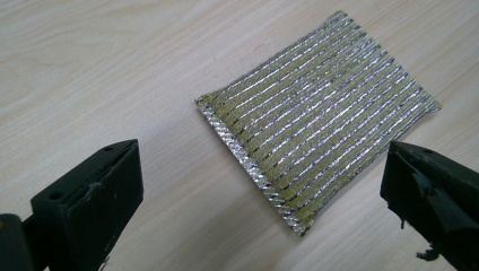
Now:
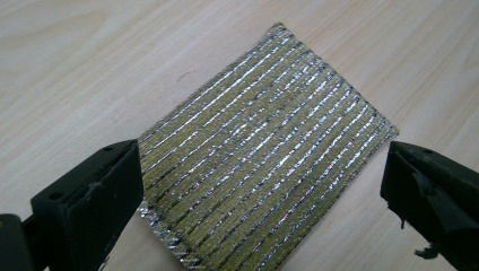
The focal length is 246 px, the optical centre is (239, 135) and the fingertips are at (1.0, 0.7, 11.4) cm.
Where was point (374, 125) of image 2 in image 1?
[420, 96]
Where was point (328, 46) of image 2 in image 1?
[379, 34]
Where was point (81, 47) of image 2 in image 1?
[182, 18]
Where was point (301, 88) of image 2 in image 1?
[358, 60]
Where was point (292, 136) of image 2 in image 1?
[350, 95]
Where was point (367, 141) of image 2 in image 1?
[413, 108]
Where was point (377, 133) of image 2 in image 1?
[422, 103]
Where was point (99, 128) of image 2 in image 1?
[193, 78]
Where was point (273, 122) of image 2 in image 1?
[336, 82]
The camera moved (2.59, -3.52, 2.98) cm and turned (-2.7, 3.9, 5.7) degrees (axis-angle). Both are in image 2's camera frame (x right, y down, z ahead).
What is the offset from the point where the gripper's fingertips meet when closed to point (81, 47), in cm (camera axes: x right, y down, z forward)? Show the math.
In image 1: (182, 18)
Lens distortion: small
Without the rotation = (182, 18) rotated by (2.7, -3.9, -5.7) degrees = (150, 8)
Disparity in x = 150 - 81 = 69 px
Pixels from centre = 150 - 239 = -89 px
Depth = (focal length × move right - pixels from centre × move ahead) / disparity = (246 × 2.59 - (-89) × 2.98) / 69 = (637.14 - (-265.22)) / 69 = 902.36 / 69 = 13.1 cm
Right of the camera = (x - centre x) × depth / focal length = (81 - 239) × 13.1 / 246 = -8.4 cm
Down from the camera = (y - centre y) × depth / focal length = (47 - 135) × 13.1 / 246 = -4.7 cm
From the fingertips = (right, down, depth) - fingertips = (-8.4, -4.7, 13.1) - (1.0, 0.7, 11.4) = (-9.4, -5.4, 1.7) cm
Between the fingers? no
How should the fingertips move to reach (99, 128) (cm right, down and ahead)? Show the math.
In image 1: (193, 78)
Lens distortion: small
Without the rotation = (193, 78) rotated by (2.7, -3.9, -5.7) degrees = (169, 70)
Disparity in x = 169 - 99 = 70 px
Pixels from centre = 169 - 239 = -70 px
Depth = (focal length × move right - pixels from centre × move ahead) / disparity = (246 × 2.59 - (-70) × 2.98) / 70 = (637.14 - (-208.6)) / 70 = 845.74 / 70 = 12.1 cm
Right of the camera = (x - centre x) × depth / focal length = (99 - 239) × 12.1 / 246 = -6.9 cm
Down from the camera = (y - centre y) × depth / focal length = (128 - 135) × 12.1 / 246 = -0.3 cm
From the fingertips = (right, down, depth) - fingertips = (-6.9, -0.3, 12.1) - (1.0, 0.7, 11.4) = (-7.9, -1.0, 0.7) cm
Between the fingers? no
